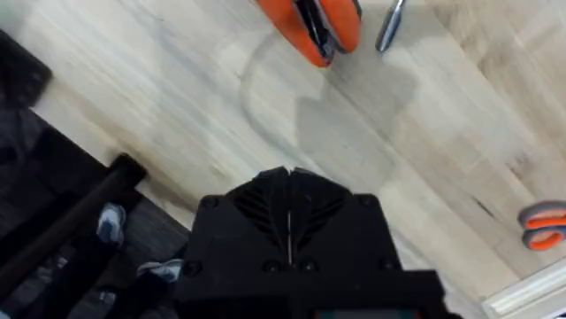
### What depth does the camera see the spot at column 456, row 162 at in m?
Looks like 0.434 m.

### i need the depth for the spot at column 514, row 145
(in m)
Roughly 0.419 m from the viewpoint.

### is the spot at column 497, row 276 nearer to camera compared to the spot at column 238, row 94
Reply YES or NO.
NO.

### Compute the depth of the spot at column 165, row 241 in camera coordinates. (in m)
It's roughly 1.662 m from the lens.

